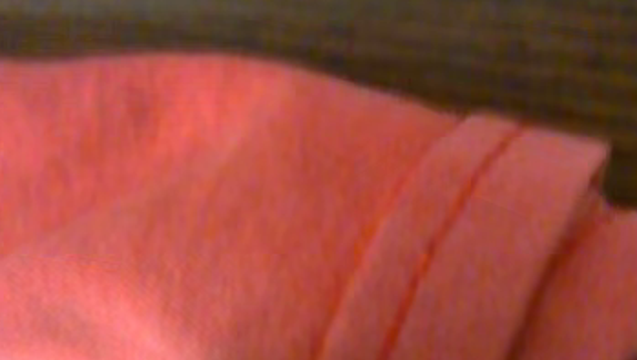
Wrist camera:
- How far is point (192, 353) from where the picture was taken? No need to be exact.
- about 3 inches
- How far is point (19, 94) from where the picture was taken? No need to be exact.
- about 4 inches
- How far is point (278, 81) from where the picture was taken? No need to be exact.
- about 3 inches
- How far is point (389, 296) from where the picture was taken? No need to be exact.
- about 3 inches
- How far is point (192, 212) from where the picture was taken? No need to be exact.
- about 3 inches
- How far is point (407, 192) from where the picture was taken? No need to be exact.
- about 3 inches
